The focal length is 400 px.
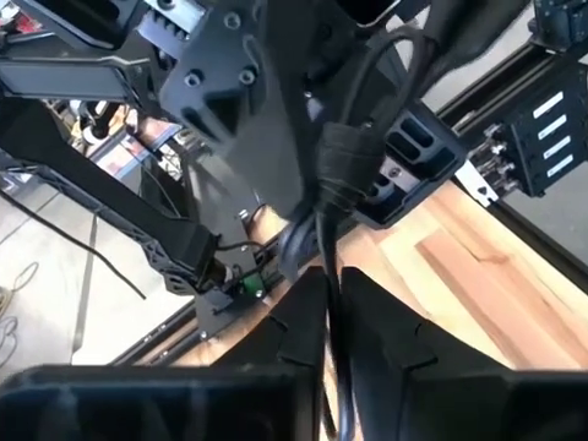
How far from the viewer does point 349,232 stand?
58.0 cm

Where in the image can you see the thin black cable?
(331,310)

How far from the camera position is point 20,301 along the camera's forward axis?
3.404 m

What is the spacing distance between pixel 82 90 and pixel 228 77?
0.679 ft

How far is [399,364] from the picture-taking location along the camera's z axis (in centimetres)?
6.0

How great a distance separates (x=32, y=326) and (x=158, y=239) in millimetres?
3181

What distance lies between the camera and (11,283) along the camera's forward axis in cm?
377.7

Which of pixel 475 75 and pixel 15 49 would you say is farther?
pixel 475 75

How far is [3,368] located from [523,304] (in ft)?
11.628

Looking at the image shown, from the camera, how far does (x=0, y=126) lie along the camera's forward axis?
1.187ft

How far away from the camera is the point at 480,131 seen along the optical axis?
1.720 feet

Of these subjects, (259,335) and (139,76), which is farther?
(139,76)

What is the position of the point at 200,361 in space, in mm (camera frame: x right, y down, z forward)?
(-140, 213, 595)

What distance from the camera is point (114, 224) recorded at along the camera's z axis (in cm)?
47.3

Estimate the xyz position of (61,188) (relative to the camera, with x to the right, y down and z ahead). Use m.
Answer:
(-0.249, -0.035, 0.427)

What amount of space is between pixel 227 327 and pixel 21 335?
320.0 centimetres

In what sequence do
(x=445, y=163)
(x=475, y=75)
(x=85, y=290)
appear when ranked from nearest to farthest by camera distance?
(x=445, y=163) → (x=475, y=75) → (x=85, y=290)

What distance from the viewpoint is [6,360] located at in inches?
113.82
